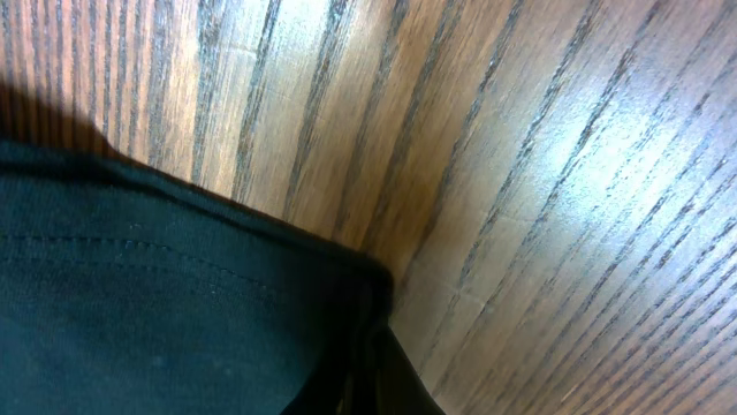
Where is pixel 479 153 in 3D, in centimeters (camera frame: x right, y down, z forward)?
(2.3, -1.0, 7.5)

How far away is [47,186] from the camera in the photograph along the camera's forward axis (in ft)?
0.28

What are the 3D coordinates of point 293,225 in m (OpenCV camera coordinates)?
(-0.017, 0.004, 0.086)

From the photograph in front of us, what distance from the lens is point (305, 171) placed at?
0.08 m

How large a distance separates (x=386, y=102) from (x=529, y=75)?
2.7 cm

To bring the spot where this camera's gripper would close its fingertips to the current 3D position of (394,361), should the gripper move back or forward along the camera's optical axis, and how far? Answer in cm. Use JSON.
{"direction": "back", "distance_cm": 2.5}

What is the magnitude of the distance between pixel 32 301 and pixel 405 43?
0.368 feet

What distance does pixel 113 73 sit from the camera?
76 mm

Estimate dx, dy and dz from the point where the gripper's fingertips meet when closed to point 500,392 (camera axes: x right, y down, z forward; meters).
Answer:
(0.037, 0.015, 0.005)

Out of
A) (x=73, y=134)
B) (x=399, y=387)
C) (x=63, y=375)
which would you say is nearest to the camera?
(x=399, y=387)

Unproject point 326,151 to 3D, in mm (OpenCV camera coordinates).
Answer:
(-8, -11, 78)

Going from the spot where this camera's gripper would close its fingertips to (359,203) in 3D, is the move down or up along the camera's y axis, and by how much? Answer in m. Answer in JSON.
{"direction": "up", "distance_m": 0.035}

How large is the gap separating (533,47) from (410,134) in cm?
2.7

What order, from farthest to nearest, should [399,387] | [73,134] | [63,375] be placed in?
[63,375] > [73,134] > [399,387]

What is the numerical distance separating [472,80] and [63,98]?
0.09 m

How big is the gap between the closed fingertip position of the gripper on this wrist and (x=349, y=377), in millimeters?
29

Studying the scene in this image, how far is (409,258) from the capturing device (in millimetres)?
86

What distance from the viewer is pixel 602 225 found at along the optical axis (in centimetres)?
7.8

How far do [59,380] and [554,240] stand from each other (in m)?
0.15

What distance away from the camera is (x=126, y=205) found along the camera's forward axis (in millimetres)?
88

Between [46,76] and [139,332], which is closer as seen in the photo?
[46,76]

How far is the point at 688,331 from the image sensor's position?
0.09 m

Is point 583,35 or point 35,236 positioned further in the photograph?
point 35,236

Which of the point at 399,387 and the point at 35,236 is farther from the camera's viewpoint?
the point at 35,236

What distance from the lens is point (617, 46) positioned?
64 millimetres

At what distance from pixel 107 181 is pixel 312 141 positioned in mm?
51

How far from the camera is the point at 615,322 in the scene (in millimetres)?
87
